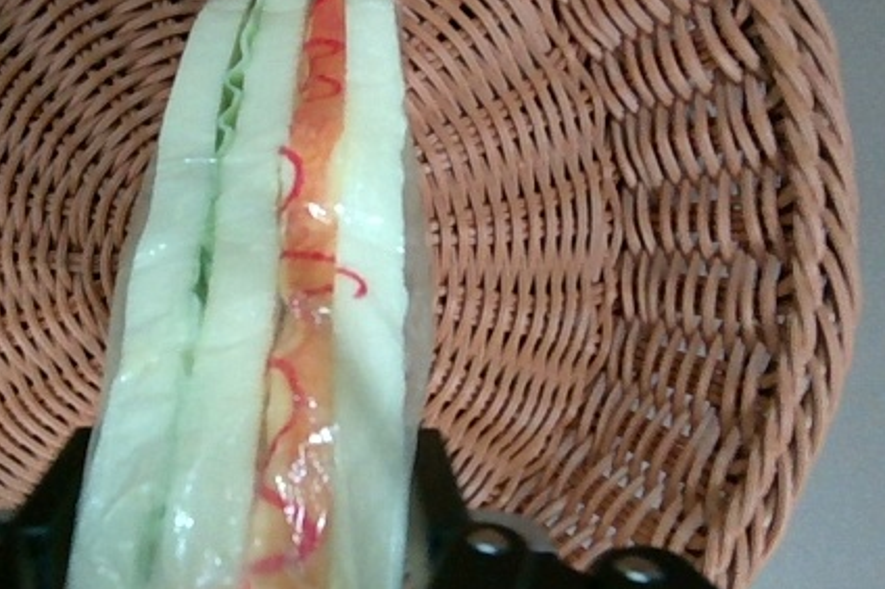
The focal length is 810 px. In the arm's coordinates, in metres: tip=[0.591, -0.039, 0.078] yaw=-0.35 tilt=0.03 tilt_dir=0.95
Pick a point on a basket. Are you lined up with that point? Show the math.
Basket: pixel (652, 109)
Going straight down, the gripper lands at: (262, 462)
Offset right in the image ≈ 0.096 m
Offset up in the image ≈ 0.068 m
Image right, in the arm's axes = (cos(yaw), sin(yaw)) = (cos(-0.35), sin(-0.35)) = (0.939, -0.343)
Image up, in the arm's axes = (-sin(yaw), cos(yaw)) = (0.343, 0.939)
Move = offset right × image right + offset up × image up = 0.096 × (0.939, -0.343) + 0.068 × (0.343, 0.939) = (0.113, 0.031) m
Target = tip + move = (0.591, -0.039) + (0.113, 0.031) = (0.704, -0.008) m
Length of the move = √(0.113² + 0.031²) = 0.117 m
Lined up (within 0.02 m)? 0.117 ≥ 0.02, so no
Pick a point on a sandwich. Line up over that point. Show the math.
Sandwich: pixel (276, 341)
Going straight down, the gripper lands at: (262, 462)
Offset right in the image ≈ 0.004 m
Offset up in the image ≈ 0.033 m
Image right, in the arm's axes = (cos(yaw), sin(yaw)) = (cos(-0.35), sin(-0.35)) = (0.939, -0.343)
Image up, in the arm's axes = (-sin(yaw), cos(yaw)) = (0.343, 0.939)
Move = offset right × image right + offset up × image up = 0.004 × (0.939, -0.343) + 0.033 × (0.343, 0.939) = (0.015, 0.030) m
Target = tip + move = (0.591, -0.039) + (0.015, 0.030) = (0.606, -0.009) m
Length of the move = √(0.015² + 0.030²) = 0.034 m
Lined up already (within 0.02 m)? 0.034 ≥ 0.02, so no
